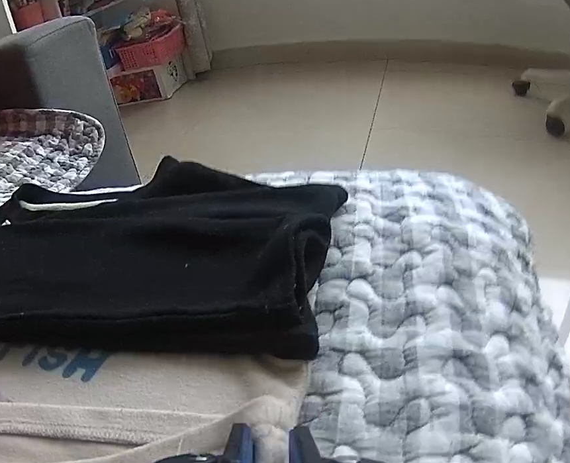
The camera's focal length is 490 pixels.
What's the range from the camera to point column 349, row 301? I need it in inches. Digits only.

9.6

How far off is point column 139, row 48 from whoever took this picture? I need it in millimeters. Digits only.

1815

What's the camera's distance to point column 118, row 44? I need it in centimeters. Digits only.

183.1

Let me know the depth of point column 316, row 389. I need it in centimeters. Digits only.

20.2

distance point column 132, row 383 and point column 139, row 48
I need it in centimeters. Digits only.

186.5

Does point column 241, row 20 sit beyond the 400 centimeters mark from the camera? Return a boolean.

false

